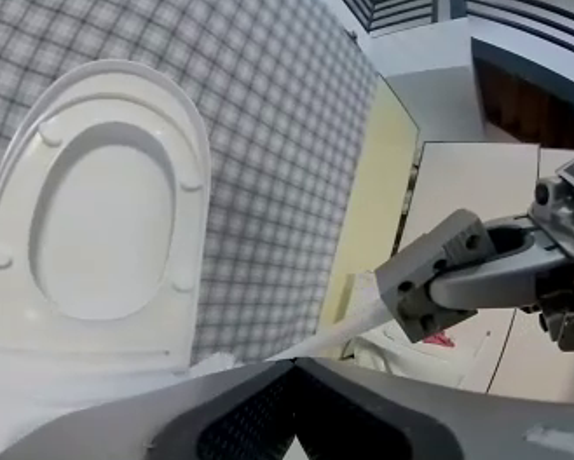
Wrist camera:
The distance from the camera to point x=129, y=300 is 40.3 centimeters.
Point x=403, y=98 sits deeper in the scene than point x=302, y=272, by 116.7 centimeters.
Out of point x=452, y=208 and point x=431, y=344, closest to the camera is point x=431, y=344.
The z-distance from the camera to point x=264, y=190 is 91.2 centimeters.
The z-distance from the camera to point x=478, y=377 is 131.1 centimeters.
